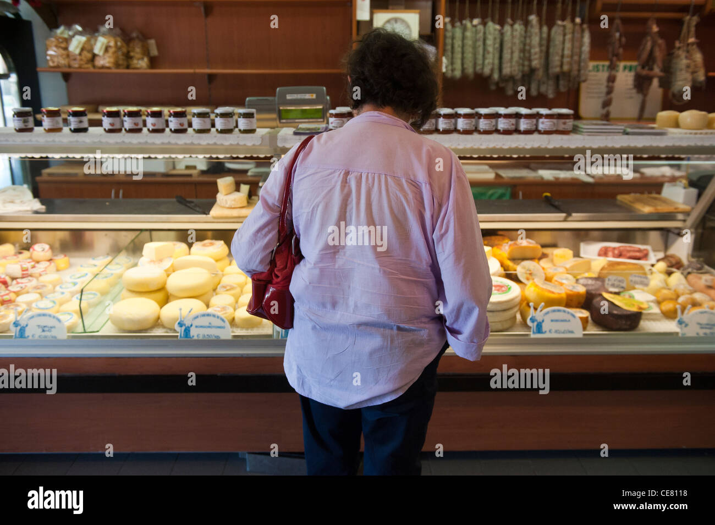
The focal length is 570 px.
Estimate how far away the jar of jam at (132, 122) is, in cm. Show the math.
Opposite edges: (132, 108), (132, 133)
Physical span ≈ 10.3 cm
Apparent span = 133 - 108 = 25 px
Depth = focal length * physical span / apparent span = 570 * 10.3 / 25 = 234.8 cm
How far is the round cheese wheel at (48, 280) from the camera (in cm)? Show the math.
Opposite edges: (41, 275), (61, 283)
Physical span ≈ 10.5 cm
Apparent span = sqrt((61 - 41)^2 + (283 - 275)^2) = 22 px
Depth = focal length * physical span / apparent span = 570 * 10.5 / 22 = 272.0 cm
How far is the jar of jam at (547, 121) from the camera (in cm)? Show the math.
Opposite edges: (547, 109), (547, 134)
Physical span ≈ 10.9 cm
Apparent span = 134 - 109 = 25 px
Depth = focal length * physical span / apparent span = 570 * 10.9 / 25 = 248.5 cm
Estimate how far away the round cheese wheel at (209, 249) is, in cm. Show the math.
Opposite edges: (192, 244), (228, 253)
Physical span ≈ 18.3 cm
Apparent span = sqrt((228 - 192)^2 + (253 - 244)^2) = 37 px
Depth = focal length * physical span / apparent span = 570 * 18.3 / 37 = 281.9 cm
